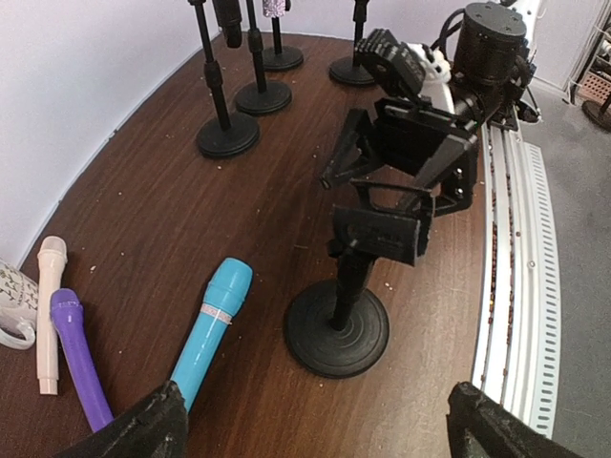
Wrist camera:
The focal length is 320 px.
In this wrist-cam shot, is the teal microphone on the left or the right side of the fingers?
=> left
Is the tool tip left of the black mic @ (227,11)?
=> no
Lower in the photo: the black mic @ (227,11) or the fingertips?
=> the fingertips
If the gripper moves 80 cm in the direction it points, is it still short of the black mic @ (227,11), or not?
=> no
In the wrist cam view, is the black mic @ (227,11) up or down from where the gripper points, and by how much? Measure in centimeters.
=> up by 20.8
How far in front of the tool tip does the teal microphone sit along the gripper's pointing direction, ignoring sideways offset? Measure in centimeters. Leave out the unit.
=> 22.6
